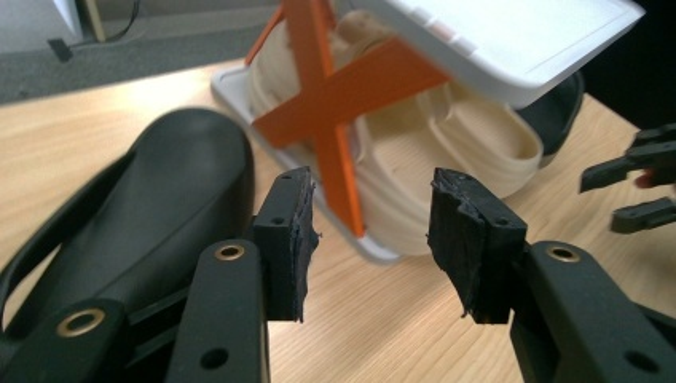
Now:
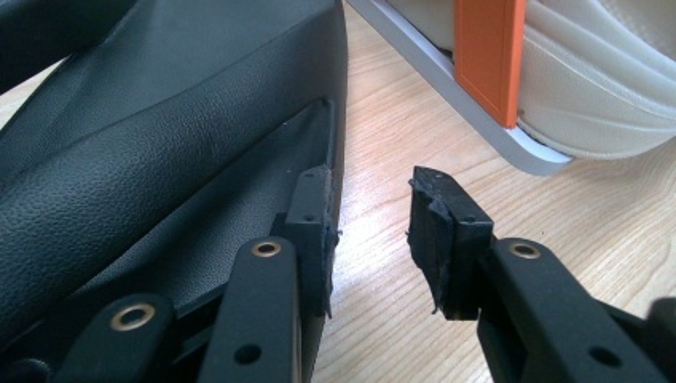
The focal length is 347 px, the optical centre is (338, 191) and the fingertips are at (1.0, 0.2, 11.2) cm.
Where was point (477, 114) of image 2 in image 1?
[342, 227]
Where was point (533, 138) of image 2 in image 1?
[375, 243]
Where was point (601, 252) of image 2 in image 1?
[419, 315]
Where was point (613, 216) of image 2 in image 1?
[429, 290]
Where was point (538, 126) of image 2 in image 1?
[377, 237]
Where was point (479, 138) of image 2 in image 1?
[344, 243]
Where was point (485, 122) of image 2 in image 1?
[346, 233]
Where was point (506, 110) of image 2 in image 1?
[355, 226]
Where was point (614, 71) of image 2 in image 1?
[403, 210]
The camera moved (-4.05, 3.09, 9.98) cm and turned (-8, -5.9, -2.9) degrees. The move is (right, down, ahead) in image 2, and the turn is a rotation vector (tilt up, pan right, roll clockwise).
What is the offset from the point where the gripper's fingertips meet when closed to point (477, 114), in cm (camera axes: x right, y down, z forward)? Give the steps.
In image 1: (342, 227)
Lens distortion: small
Without the rotation = (342, 227) rotated by (8, 5.9, 2.9) degrees = (377, 180)
Shift in x = 377 − 477 = -100 px
Pixels from centre = 377 − 338 = 39 px
Depth = (focal length × move right − pixels from centre × move ahead) ÷ shift = (347 × (-4.05) − 39 × 9.98) ÷ (-100) = (-1405.35 − 389.22) ÷ (-100) = -1794.57 ÷ (-100) = 17.9 cm
Right of the camera = (x − centre x) × depth ÷ focal length = (477 − 338) × 17.9 ÷ 347 = 7.2 cm
Down from the camera = (y − centre y) × depth ÷ focal length = (114 − 191) × 17.9 ÷ 347 = -4.0 cm
From the fingertips = (right, down, depth) − fingertips = (7.2, -4.0, 17.9) − (1.0, 0.2, 11.2) = (6.2, -4.2, 6.7) cm
Between the fingers? no
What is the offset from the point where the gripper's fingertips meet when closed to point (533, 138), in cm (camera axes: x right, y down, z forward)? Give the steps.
In image 1: (375, 243)
Lens distortion: small
Without the rotation = (375, 243) rotated by (8, 5.9, 2.9) degrees = (410, 197)
Shift in x = 410 − 533 = -123 px
Pixels from centre = 410 − 338 = 72 px
Depth = (focal length × move right − pixels from centre × move ahead) ÷ shift = (347 × (-4.05) − 72 × 9.98) ÷ (-123) = (-1405.35 − 718.56) ÷ (-123) = -2123.91 ÷ (-123) = 17.3 cm
Right of the camera = (x − centre x) × depth ÷ focal length = (533 − 338) × 17.3 ÷ 347 = 9.7 cm
Down from the camera = (y − centre y) × depth ÷ focal length = (138 − 191) × 17.3 ÷ 347 = -2.6 cm
From the fingertips = (right, down, depth) − fingertips = (9.7, -2.6, 17.3) − (1.0, 0.2, 11.2) = (8.7, -2.8, 6.1) cm
Between the fingers? no
